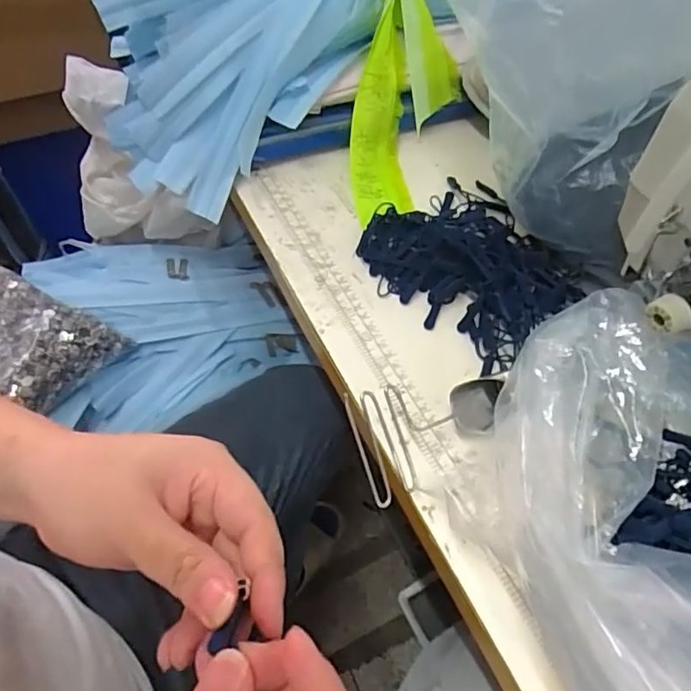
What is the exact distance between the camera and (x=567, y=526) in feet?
0.851

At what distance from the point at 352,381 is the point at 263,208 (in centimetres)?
19.5

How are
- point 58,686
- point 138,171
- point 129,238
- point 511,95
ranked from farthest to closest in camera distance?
point 129,238 → point 138,171 → point 511,95 → point 58,686

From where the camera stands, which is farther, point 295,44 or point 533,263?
point 295,44

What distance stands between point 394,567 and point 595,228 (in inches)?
30.37

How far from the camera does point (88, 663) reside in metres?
0.342

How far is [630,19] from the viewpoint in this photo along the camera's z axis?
30.5 centimetres

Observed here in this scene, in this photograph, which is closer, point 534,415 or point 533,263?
point 534,415

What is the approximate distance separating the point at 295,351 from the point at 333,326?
1.033ft

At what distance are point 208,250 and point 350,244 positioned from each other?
0.319m

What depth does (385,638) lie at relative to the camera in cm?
94.4

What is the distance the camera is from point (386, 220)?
18.25 inches

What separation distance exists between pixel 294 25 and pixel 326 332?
297 mm

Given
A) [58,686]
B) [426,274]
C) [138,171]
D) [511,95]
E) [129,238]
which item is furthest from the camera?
[129,238]

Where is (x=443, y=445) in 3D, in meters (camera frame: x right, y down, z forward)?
(0.068, 0.069, 0.375)

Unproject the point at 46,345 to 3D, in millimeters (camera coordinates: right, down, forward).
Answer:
(-318, -2, 580)

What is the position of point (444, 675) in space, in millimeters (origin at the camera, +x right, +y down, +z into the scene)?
(85, 282, 472)

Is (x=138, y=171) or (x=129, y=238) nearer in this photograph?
(x=138, y=171)

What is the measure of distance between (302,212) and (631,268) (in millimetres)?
278

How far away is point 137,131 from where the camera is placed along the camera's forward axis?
1.538 feet

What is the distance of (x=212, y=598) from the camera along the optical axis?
8.78 inches

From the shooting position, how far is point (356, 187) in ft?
1.656

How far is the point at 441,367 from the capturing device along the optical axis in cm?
40.6
